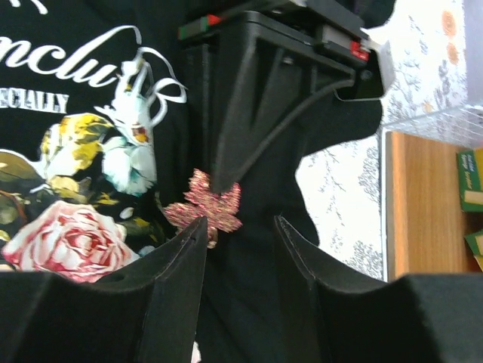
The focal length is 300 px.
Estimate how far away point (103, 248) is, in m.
0.170
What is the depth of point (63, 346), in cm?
3.6
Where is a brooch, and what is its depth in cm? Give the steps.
Pixel: (205, 204)
Endpoints: (188, 190), (237, 229)
Size in pixels = sqrt((237 - 188)^2 + (229 - 190)^2) = 63 px
Actual size: about 3.6 cm
Depth = focal length * actual size / size in pixels = 300 * 3.6 / 63 = 17.1 cm
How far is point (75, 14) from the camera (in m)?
0.173
